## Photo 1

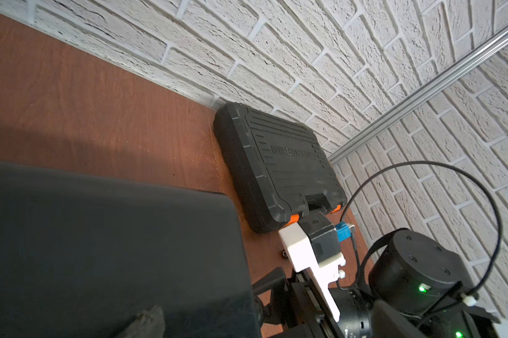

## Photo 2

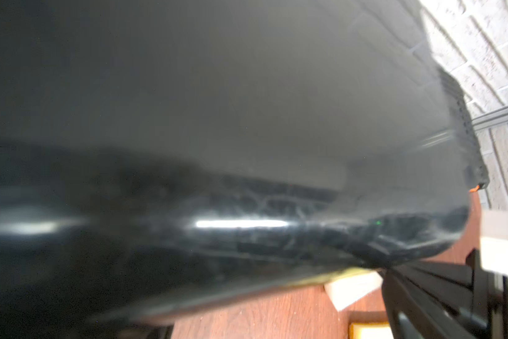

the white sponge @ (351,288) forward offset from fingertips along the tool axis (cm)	11.2
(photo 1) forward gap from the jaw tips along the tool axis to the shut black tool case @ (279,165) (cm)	36.6
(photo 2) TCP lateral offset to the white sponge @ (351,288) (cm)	right 9.1
